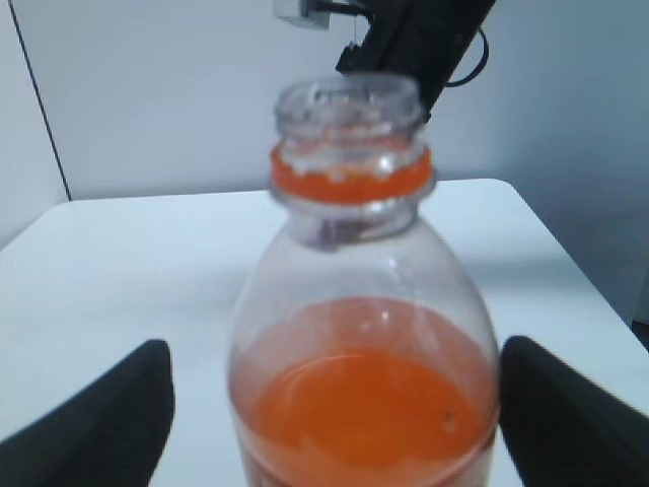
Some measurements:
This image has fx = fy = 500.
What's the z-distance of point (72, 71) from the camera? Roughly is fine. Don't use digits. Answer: Twenty-four inches.
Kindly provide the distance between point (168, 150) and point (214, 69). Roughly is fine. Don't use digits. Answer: Five inches.
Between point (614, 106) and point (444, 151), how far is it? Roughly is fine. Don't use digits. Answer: Eight inches.
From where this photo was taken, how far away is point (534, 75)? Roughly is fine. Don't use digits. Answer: Twenty-four inches.
